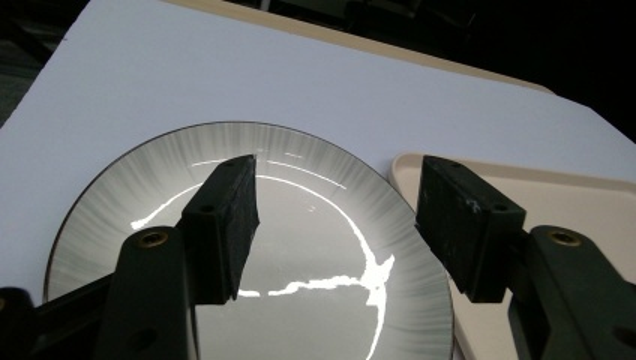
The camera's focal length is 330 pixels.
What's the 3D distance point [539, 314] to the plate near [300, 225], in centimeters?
14.4
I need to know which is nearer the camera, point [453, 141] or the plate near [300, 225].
plate near [300, 225]
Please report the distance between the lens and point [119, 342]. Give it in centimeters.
4.8
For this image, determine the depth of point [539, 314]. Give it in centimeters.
6.9
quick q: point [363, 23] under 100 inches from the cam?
Yes
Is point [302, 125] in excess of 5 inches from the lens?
Yes
